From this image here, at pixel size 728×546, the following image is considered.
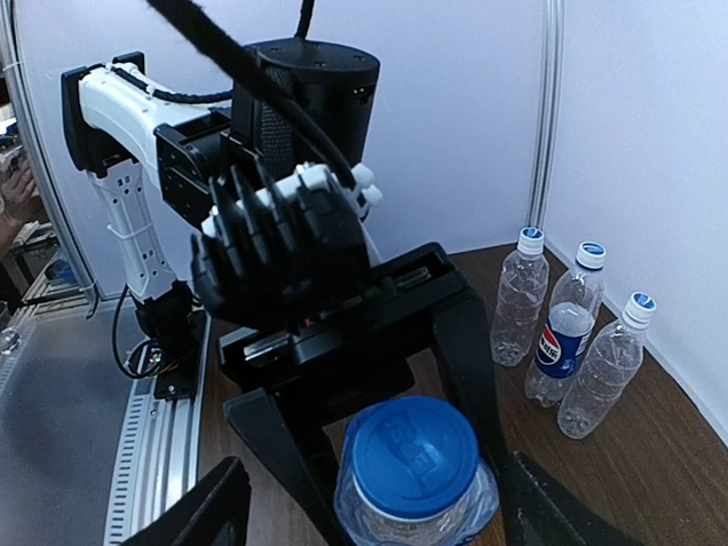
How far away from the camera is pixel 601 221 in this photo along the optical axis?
638 mm

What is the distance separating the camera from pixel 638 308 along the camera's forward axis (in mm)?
309

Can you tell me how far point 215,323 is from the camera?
655mm

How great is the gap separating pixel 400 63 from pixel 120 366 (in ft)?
2.241

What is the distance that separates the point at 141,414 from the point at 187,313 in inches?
6.81

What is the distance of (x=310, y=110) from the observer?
0.489 feet

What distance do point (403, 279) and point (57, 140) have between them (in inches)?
29.05

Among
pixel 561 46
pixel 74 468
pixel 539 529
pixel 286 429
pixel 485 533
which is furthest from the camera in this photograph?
pixel 561 46

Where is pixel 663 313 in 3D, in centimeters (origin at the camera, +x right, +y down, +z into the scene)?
(49.7, 6.7, 51.0)

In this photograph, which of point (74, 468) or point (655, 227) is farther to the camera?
point (655, 227)

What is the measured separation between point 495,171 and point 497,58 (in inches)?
9.32

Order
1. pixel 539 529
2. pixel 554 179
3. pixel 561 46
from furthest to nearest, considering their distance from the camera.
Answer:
pixel 554 179, pixel 561 46, pixel 539 529

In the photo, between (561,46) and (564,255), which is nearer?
(561,46)

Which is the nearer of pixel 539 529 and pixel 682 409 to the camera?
pixel 539 529

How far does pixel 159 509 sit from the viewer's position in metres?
0.367

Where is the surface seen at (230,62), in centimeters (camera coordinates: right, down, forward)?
(-2.8, -4.4, 7.0)

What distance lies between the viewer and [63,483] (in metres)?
0.374

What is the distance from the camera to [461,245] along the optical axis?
33.73 inches

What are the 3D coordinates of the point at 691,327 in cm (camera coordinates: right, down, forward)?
(51.0, 8.6, 45.0)

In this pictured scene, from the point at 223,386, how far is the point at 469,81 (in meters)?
0.675

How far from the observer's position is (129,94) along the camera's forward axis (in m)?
0.252

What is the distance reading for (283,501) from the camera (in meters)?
0.388

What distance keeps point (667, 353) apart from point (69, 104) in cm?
89.1
